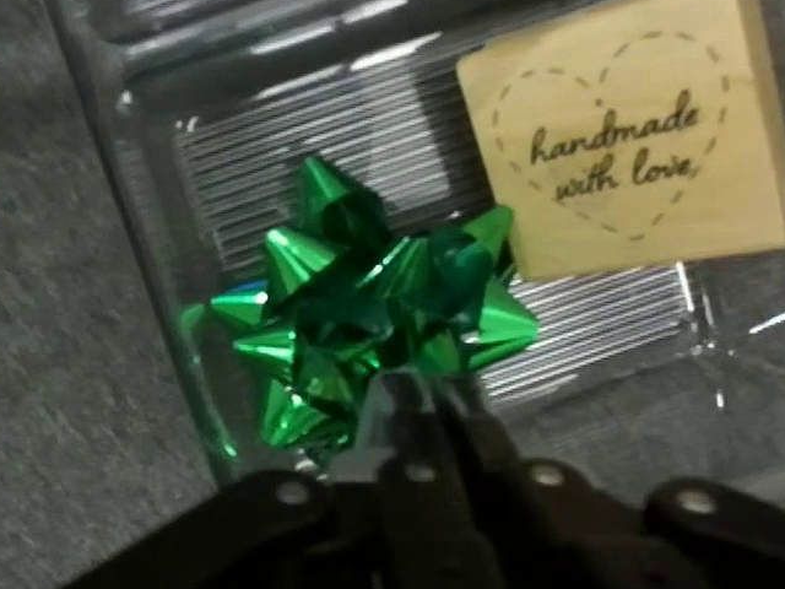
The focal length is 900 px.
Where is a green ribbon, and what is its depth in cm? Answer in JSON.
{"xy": [393, 297], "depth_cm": 17.5}
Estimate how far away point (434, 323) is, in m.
0.176
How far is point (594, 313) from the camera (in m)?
0.218
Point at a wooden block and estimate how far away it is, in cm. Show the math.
Location: (626, 128)
Edge pixels: (601, 4), (657, 264)
Span in pixels = √((657 - 601)² + (264 - 4)²) = 266 px
Physical span ≈ 5.1 cm
Distance = focal length · physical span / span in pixels = 900 · 5.1 / 266 = 17.3 cm
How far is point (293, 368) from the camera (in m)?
0.179
